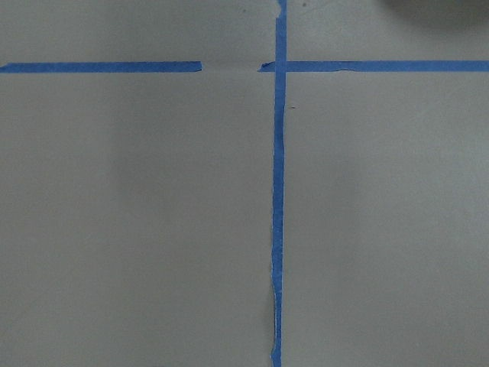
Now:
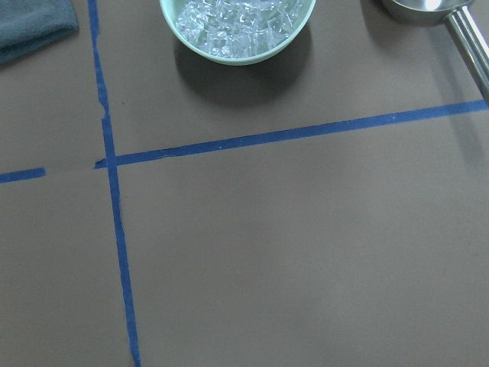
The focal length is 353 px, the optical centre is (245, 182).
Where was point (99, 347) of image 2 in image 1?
[234, 272]
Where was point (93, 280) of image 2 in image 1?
[239, 196]
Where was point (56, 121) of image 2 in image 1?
[223, 14]
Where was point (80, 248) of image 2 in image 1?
[229, 158]
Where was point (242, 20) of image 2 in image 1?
out of view
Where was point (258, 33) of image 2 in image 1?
out of view
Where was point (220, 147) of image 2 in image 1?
[407, 68]
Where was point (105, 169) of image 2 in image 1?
[273, 73]
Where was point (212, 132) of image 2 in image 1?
[400, 51]
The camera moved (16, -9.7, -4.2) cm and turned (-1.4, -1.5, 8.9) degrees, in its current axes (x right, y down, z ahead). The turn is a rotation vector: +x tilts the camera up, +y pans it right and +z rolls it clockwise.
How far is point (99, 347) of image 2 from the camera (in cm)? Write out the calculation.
Match in image 1: (234, 272)
Lens distortion: small
With the camera's turn undone = (234, 272) rotated by (1.4, 1.5, -8.9) degrees = (257, 263)
Disparity in x = 257 - 99 = 158 px
Pixels from centre = 257 - 245 = 12 px
Depth = (focal length × move right - pixels from centre × move ahead) / disparity = (353 × 16 - 12 × (-4.2)) / 158 = (5648 - (-50.4)) / 158 = 5698.4 / 158 = 36.1 cm
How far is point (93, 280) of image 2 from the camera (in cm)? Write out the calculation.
Match in image 1: (239, 196)
Lens distortion: small
With the camera's turn undone = (239, 196) rotated by (1.4, 1.5, -8.9) degrees = (250, 187)
Disparity in x = 250 - 93 = 157 px
Pixels from centre = 250 - 245 = 5 px
Depth = (focal length × move right - pixels from centre × move ahead) / disparity = (353 × 16 - 5 × (-4.2)) / 157 = (5648 - (-21)) / 157 = 5669 / 157 = 36.1 cm
